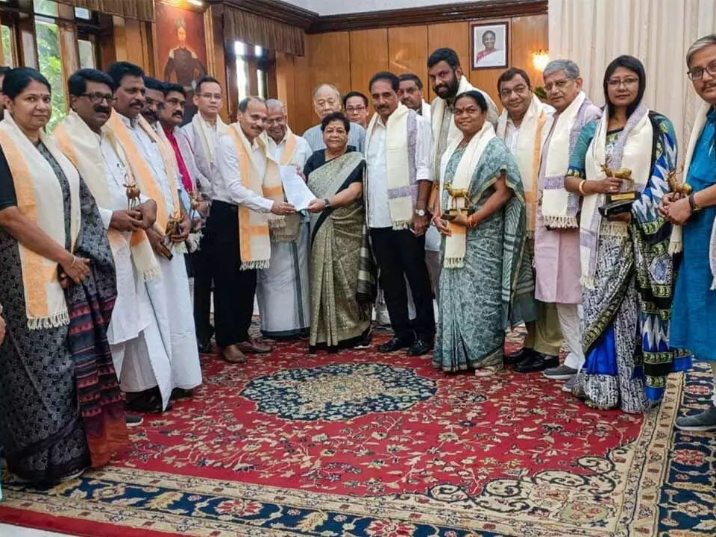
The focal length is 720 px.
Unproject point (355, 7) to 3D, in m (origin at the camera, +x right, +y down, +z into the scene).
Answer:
(-0.04, -3.98, 10.97)

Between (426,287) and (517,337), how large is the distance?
2.60 feet

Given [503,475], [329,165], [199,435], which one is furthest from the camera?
[329,165]

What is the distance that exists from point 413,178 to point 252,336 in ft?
5.76

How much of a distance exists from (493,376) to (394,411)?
0.83 meters

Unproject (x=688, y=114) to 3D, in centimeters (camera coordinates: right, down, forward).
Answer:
(330, -154, 709)

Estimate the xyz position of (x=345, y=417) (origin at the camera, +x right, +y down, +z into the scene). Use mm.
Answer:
(-62, 750, 3624)

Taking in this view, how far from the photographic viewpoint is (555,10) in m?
7.34

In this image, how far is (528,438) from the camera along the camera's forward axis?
3.24 meters

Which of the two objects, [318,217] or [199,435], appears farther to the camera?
[318,217]

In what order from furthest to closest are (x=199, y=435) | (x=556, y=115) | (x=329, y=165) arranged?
(x=329, y=165), (x=556, y=115), (x=199, y=435)

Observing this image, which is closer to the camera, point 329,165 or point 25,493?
point 25,493

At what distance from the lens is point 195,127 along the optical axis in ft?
16.2

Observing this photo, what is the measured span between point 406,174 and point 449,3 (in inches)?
259

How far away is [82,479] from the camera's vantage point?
10.0 ft

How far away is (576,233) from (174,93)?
8.50 ft

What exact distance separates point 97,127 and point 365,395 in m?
1.94

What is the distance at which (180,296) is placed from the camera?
13.1 feet

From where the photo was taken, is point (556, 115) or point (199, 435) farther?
point (556, 115)

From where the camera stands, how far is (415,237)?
4812 mm

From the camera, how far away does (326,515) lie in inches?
102

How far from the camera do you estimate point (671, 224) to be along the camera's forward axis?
128 inches

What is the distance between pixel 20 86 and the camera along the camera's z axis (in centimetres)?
290
